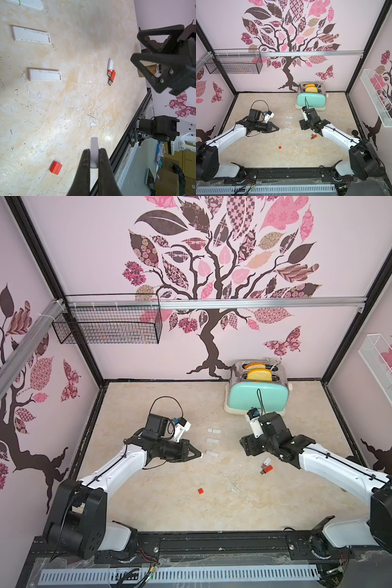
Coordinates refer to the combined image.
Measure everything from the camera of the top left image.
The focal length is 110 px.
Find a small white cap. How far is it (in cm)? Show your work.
Location: (94, 144)
Endpoints: (94, 136), (94, 168)
Size in pixels = 168 − 136 = 32 px
True size ≈ 2.7 cm
Distance from the camera = focal length × true size ÷ size in pixels = 110 × 2.7 ÷ 32 = 9.3 cm
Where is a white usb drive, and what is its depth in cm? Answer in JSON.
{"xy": [111, 64], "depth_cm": 35.2}
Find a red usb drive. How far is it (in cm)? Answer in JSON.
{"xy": [113, 76], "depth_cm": 35.9}
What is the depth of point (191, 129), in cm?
35.4
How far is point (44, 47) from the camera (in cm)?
19.3
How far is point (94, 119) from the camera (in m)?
0.294
